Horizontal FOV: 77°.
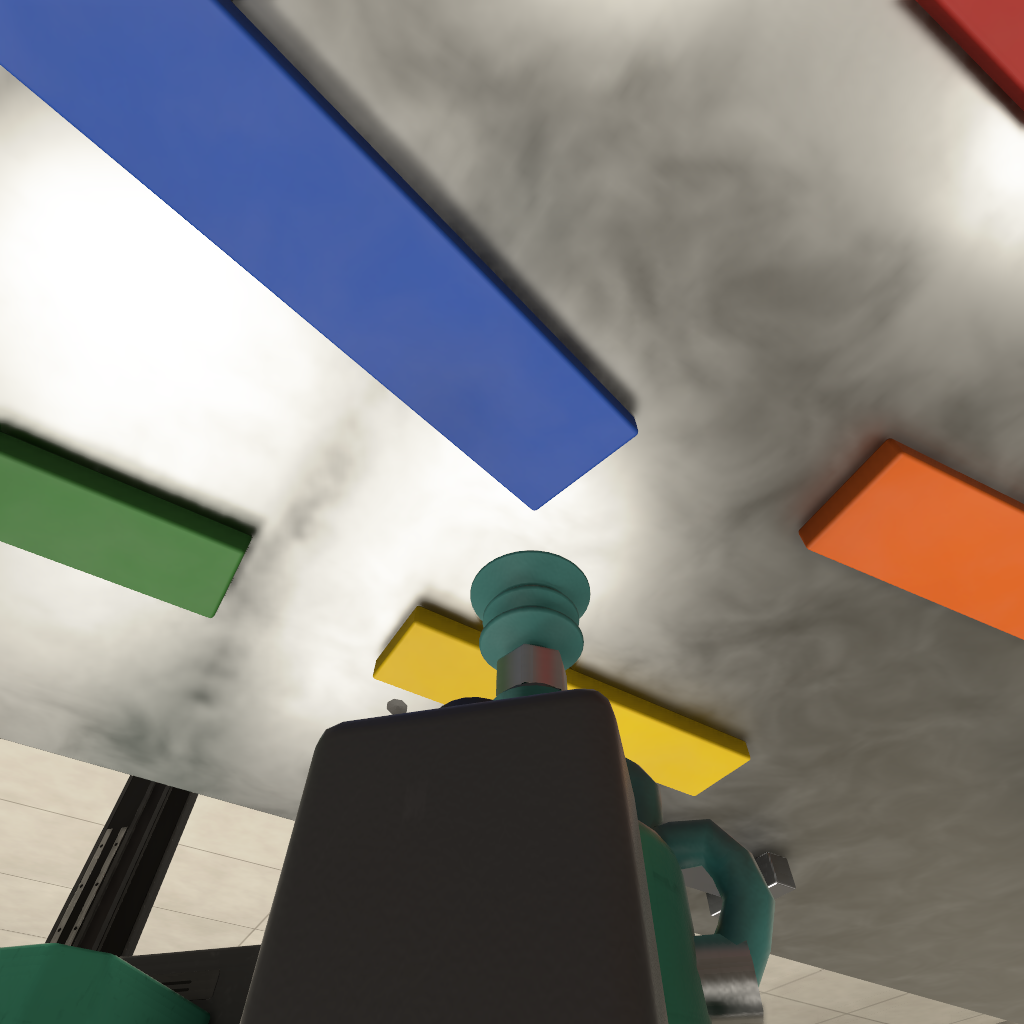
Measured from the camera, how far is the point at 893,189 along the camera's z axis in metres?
0.222

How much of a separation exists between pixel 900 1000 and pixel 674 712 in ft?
13.627

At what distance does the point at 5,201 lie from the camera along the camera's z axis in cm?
22.7

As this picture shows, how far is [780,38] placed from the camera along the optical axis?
197mm

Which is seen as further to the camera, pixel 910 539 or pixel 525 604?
pixel 910 539

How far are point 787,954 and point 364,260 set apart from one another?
0.757m

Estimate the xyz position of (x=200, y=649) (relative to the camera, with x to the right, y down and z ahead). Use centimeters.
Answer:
(-17.9, 7.9, 37.2)

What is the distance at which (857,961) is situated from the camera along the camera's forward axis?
26.00 inches

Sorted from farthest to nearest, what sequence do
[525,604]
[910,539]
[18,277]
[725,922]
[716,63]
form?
[910,539] > [18,277] > [716,63] > [525,604] > [725,922]

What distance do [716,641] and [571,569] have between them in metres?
0.265

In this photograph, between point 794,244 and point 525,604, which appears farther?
point 794,244

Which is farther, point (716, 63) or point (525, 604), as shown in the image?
point (716, 63)

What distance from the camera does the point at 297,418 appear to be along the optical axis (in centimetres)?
27.9

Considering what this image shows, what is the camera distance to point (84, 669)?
1.258ft

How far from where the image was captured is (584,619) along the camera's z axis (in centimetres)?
35.4

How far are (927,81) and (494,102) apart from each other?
137mm

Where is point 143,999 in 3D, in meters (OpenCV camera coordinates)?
(-0.390, 0.515, 0.683)

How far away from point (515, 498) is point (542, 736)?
245 millimetres

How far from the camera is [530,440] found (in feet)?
0.881

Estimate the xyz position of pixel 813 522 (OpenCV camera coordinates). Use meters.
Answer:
(0.143, 0.005, 0.306)

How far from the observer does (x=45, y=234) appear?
233 mm

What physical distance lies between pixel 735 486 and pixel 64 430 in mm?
301

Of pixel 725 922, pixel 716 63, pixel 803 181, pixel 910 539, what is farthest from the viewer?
pixel 910 539
